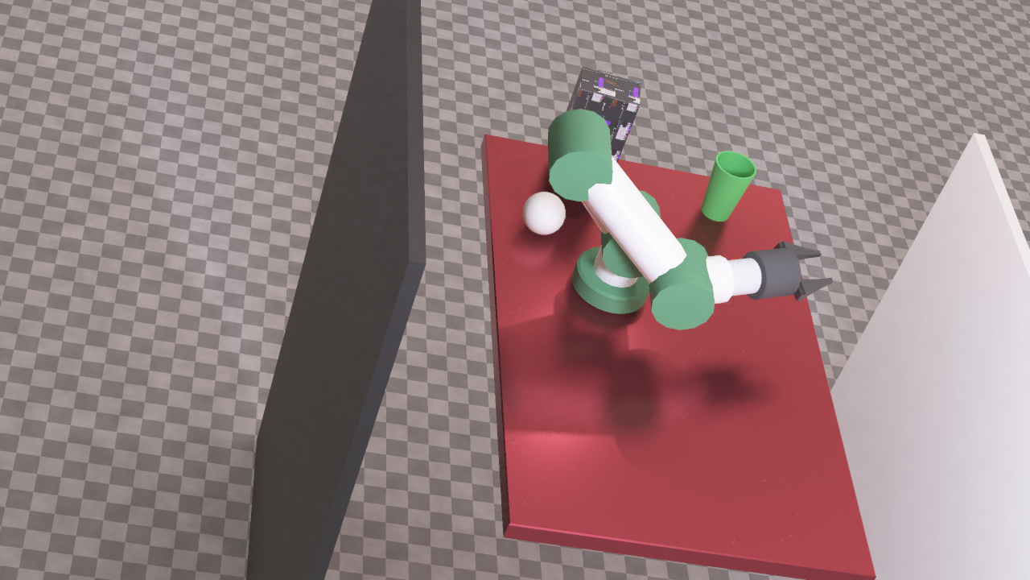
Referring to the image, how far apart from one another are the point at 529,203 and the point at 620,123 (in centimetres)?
20.6

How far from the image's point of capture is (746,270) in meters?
2.660

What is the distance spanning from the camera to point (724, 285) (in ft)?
8.634

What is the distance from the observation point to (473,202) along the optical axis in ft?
13.717

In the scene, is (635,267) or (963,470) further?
(963,470)

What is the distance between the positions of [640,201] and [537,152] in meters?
0.424

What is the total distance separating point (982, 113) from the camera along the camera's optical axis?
509.9 centimetres

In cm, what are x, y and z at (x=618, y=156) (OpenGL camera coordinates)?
(16.6, 21.4, -290.7)

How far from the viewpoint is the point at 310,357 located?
9.265ft

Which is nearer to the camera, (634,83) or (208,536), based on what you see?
(634,83)

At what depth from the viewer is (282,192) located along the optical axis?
4.022 metres

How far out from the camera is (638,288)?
2.740m

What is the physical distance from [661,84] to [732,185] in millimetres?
1875

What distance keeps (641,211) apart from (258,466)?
109.0 centimetres

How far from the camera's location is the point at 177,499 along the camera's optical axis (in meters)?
3.312

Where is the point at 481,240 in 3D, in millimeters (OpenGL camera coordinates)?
(-76, 112, -4089)

